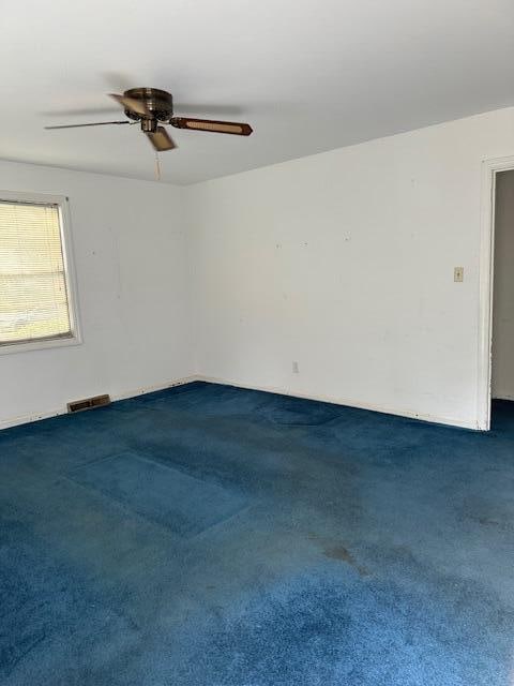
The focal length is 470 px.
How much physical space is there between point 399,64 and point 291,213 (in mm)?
2292

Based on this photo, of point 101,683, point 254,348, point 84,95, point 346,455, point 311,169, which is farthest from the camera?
point 254,348

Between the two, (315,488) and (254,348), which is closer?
(315,488)

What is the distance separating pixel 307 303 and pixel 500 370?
6.59ft

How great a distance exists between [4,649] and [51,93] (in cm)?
282

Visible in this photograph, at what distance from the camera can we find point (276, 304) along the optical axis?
5.09m

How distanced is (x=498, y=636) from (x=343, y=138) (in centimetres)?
359

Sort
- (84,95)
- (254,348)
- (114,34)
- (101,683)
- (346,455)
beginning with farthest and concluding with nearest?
(254,348), (346,455), (84,95), (114,34), (101,683)

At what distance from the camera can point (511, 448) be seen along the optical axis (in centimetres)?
343

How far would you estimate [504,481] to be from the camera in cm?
295

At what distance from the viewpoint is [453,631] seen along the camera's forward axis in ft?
5.79

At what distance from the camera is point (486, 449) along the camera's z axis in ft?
11.3

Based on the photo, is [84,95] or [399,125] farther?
[399,125]

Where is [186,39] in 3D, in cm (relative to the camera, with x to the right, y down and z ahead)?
(-33, -141, 217)

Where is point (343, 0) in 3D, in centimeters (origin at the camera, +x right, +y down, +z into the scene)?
(35, -139, 189)

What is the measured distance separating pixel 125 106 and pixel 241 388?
3.56 metres

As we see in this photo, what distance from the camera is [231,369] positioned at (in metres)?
5.73

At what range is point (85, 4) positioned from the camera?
1.86 meters

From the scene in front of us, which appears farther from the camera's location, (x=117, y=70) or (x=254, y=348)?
(x=254, y=348)

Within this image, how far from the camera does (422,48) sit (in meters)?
2.35

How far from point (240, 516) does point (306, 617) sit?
0.87 meters

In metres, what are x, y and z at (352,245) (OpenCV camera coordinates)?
(0.89, -0.90, 4.36)

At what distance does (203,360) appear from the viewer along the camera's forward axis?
19.9 ft
